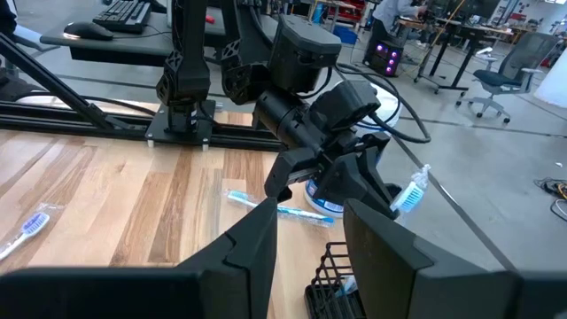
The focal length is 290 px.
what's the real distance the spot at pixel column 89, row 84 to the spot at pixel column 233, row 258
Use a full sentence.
The distance separating the spot at pixel column 89, row 84 and the spot at pixel column 233, row 258 is roughly 318 centimeters.

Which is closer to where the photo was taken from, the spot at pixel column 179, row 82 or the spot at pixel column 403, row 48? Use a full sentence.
In the depth comparison of the spot at pixel column 179, row 82 and the spot at pixel column 403, row 48, the closer one is the spot at pixel column 179, row 82.

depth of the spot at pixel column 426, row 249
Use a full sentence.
The spot at pixel column 426, row 249 lies at roughly 7 centimeters from the camera.

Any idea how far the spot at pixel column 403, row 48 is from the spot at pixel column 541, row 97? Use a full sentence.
The spot at pixel column 403, row 48 and the spot at pixel column 541, row 97 are 280 centimeters apart.

